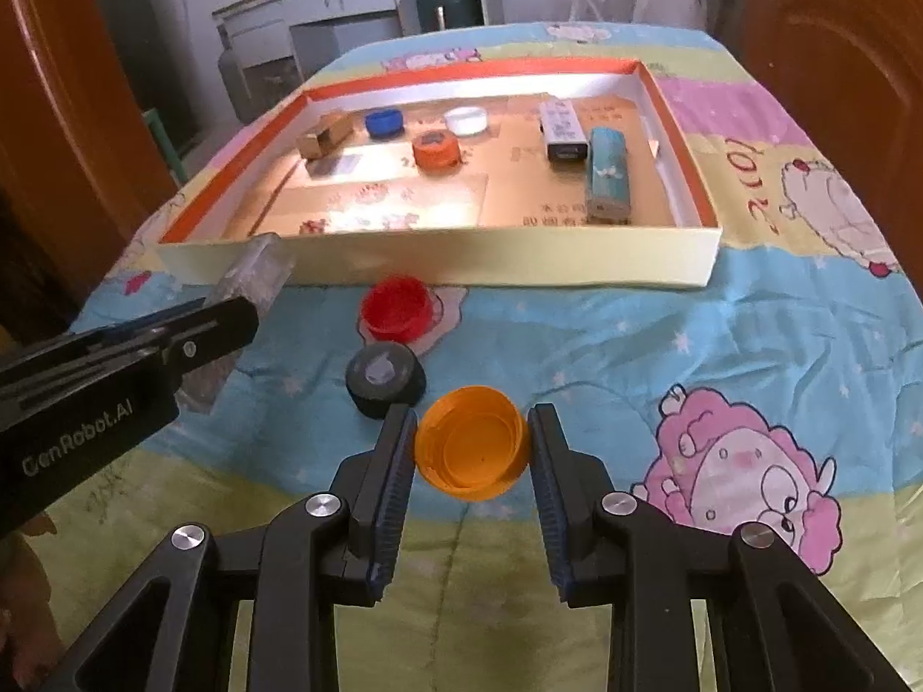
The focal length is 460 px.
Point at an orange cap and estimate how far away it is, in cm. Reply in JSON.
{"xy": [472, 444], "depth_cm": 11.5}
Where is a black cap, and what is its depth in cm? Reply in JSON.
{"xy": [384, 382], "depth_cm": 16.4}
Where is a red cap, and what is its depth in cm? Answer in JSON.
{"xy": [396, 308], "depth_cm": 19.7}
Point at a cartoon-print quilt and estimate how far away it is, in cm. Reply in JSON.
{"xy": [743, 324], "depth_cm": 17.0}
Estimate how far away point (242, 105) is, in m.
1.985
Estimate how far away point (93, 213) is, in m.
0.268
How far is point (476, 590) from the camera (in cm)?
11.8
